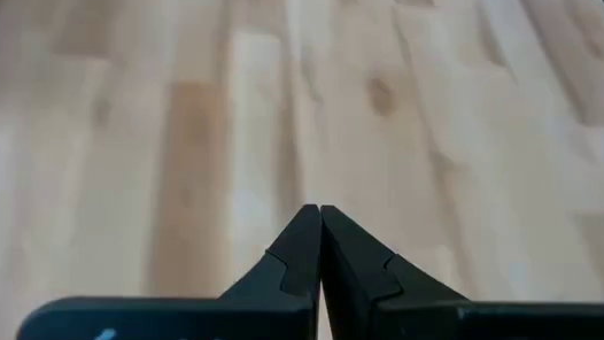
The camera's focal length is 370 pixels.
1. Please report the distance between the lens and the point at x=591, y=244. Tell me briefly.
Roughly 23.6 cm from the viewpoint.
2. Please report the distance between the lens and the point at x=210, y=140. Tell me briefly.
Roughly 22.7 cm from the viewpoint.
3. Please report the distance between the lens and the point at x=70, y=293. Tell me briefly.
Roughly 18.0 cm from the viewpoint.
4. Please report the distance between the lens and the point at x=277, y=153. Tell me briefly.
Roughly 23.0 cm from the viewpoint.
